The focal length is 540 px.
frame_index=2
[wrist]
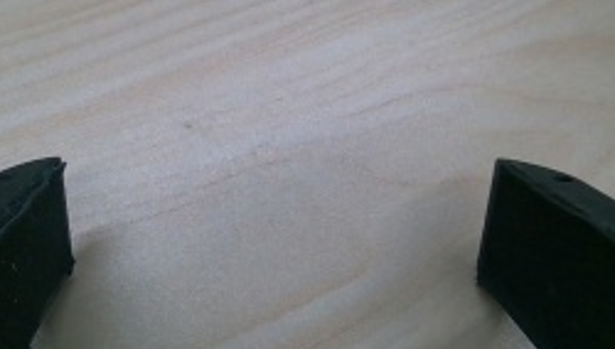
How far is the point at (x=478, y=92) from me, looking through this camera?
about 12.9 cm
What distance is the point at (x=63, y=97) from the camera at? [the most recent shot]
about 11.5 cm
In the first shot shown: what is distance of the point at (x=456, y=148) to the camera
about 12.1 cm
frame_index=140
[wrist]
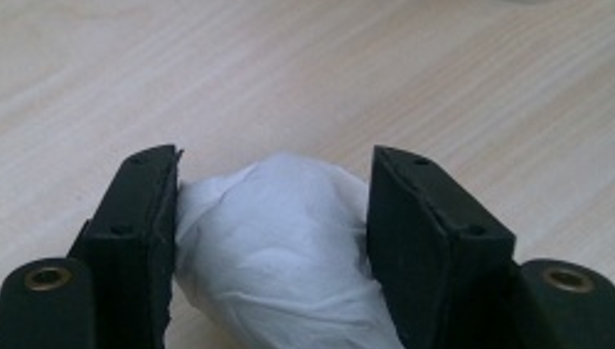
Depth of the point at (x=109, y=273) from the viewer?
about 7.3 cm
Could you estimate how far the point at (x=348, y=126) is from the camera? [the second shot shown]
about 16.3 cm
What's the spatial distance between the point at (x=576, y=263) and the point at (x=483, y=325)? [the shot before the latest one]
about 3.1 cm
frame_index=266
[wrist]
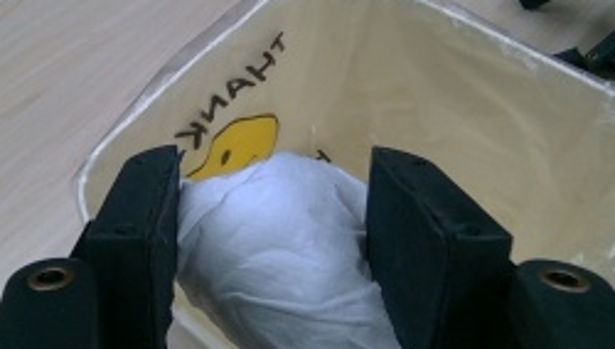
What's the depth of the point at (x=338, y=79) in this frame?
about 27.8 cm
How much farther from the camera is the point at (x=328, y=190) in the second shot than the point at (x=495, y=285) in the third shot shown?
3.8 cm
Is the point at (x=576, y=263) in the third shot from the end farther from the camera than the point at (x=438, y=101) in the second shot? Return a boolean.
false
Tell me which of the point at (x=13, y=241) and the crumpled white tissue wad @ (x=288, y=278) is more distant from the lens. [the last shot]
the point at (x=13, y=241)
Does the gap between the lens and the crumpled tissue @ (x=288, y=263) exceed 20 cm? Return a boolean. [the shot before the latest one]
false
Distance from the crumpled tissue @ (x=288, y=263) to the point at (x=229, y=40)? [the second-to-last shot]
about 9.6 cm
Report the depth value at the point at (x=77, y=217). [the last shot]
about 32.2 cm
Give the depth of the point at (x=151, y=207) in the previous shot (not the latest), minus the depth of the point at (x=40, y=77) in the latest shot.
-29.5 cm
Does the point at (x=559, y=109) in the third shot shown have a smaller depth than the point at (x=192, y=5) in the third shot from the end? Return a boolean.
false
